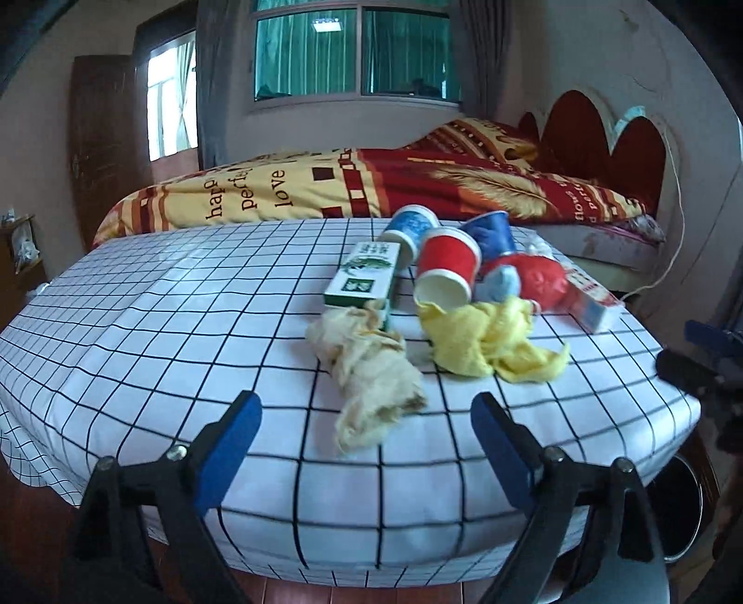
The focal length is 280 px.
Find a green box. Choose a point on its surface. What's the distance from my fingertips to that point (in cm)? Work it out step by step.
Where the fingertips would meet: pixel (363, 390), depth: about 13.1 cm
Green box: pixel (365, 277), depth: about 25.7 cm
Ahead = object depth - fingertip depth = 25.7 - 13.1 = 12.6 cm
Right of the fingertips: about 0.2 cm
Down from the fingertips: about -7.1 cm
Distance = sqrt(ahead^2 + right^2 + down^2) = sqrt(12.6^2 + 0.2^2 + (-7.1)^2) = 14.5 cm
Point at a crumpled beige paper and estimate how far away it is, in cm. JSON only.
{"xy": [372, 372], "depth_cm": 16.4}
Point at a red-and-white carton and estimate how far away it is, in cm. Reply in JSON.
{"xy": [595, 298], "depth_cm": 23.3}
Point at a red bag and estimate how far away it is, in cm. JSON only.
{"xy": [541, 279], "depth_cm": 25.0}
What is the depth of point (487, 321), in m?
0.179
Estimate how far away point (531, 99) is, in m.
1.261
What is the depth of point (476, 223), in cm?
29.1
